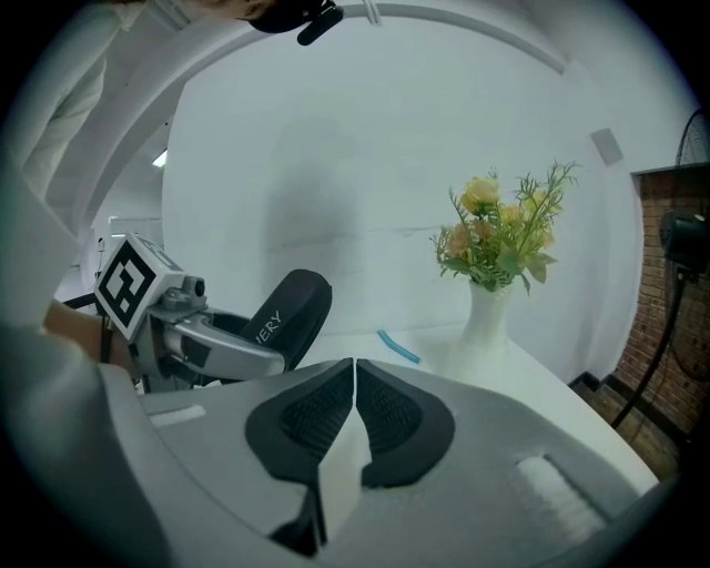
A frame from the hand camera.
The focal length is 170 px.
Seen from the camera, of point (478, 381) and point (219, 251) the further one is point (219, 251).
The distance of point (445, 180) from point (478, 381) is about 470 millimetres.
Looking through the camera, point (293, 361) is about 147 millimetres away.
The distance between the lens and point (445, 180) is 388 millimetres.
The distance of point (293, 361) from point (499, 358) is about 250 millimetres.
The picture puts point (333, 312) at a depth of 472 millimetres.
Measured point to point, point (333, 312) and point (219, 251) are 433 millimetres apart.
